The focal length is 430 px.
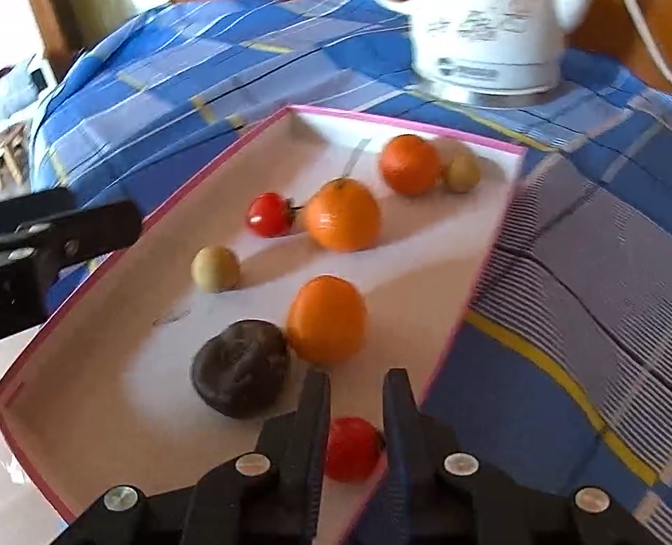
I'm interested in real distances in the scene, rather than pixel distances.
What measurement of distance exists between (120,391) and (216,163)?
0.161 metres

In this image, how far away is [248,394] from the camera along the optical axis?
0.543 ft

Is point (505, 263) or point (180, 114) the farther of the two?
point (180, 114)

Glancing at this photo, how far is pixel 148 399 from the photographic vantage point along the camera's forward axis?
0.637 ft

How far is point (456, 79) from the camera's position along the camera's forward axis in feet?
1.130

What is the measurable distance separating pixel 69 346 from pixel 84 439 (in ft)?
0.189

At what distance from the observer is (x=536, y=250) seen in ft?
0.718

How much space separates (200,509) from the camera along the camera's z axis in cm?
6.5

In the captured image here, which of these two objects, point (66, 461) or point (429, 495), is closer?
point (429, 495)

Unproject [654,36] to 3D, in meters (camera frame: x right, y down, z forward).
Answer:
(0.338, -0.254, 0.317)

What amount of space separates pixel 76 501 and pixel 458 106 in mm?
393

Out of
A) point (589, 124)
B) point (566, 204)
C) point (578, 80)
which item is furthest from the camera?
point (578, 80)

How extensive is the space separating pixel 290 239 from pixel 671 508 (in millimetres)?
249

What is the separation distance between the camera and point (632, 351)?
177 millimetres

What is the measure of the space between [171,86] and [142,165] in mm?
262

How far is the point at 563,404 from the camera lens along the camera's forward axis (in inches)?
6.22

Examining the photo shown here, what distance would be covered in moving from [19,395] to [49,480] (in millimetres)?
63

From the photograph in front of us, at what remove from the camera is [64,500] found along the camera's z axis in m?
0.141

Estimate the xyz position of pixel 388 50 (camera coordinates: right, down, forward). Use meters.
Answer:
(0.058, -0.253, 0.444)

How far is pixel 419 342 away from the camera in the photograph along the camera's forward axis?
0.645 feet

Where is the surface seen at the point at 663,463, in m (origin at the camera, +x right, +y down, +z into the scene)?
(0.145, 0.087, 0.138)

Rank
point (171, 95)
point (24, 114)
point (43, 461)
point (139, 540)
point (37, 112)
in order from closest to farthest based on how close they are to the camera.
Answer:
point (139, 540), point (43, 461), point (171, 95), point (37, 112), point (24, 114)
